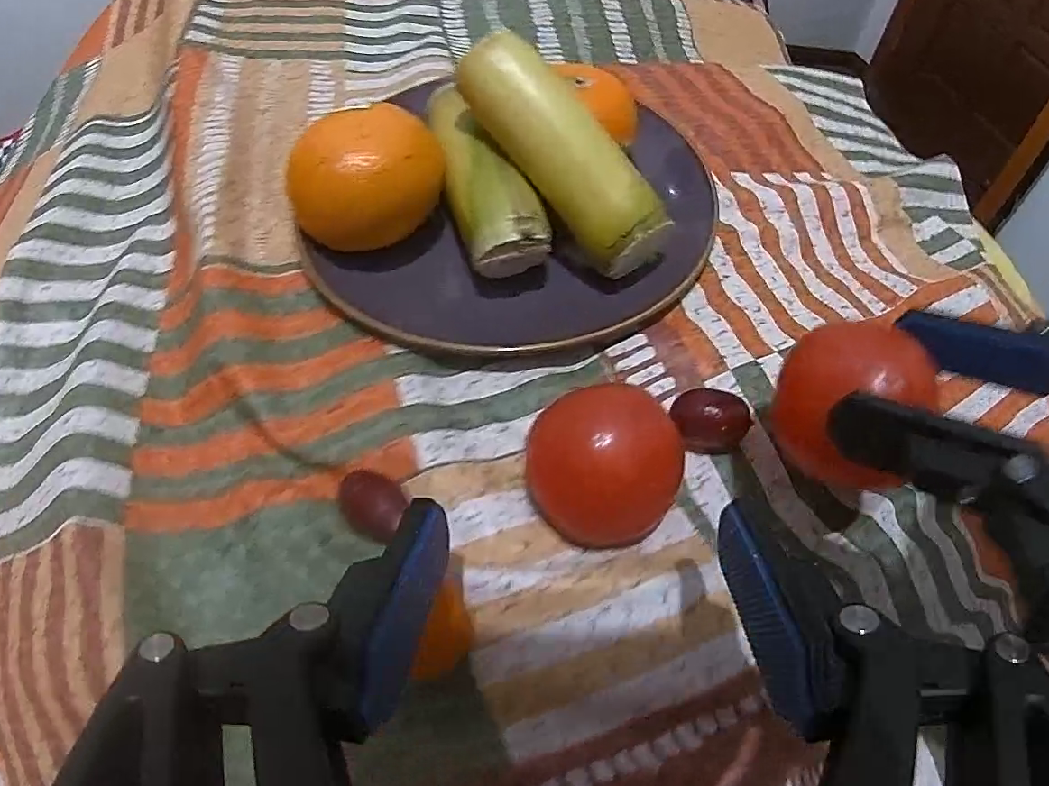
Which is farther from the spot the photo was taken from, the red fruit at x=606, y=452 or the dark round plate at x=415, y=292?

The dark round plate

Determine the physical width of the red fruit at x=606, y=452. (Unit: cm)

4.3 centimeters

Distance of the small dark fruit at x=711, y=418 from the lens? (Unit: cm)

17.5 centimeters

